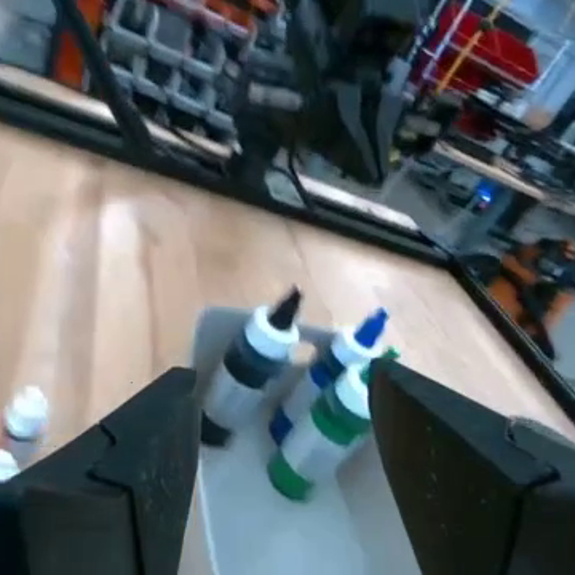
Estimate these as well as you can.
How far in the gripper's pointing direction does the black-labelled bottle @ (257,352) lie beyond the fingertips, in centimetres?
roughly 16.1 centimetres
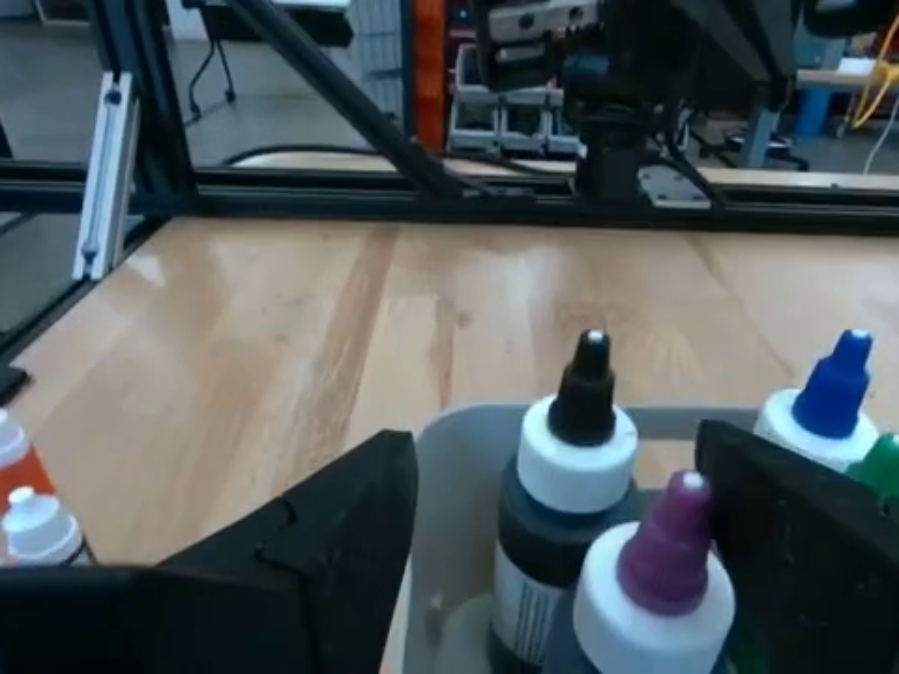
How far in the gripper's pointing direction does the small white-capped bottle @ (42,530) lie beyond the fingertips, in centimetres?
roughly 5.4 centimetres
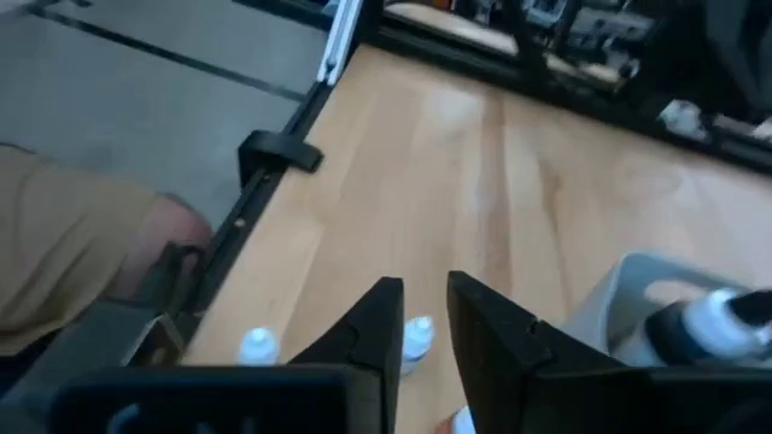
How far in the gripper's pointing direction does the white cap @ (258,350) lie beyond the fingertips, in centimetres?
roughly 4.1 centimetres
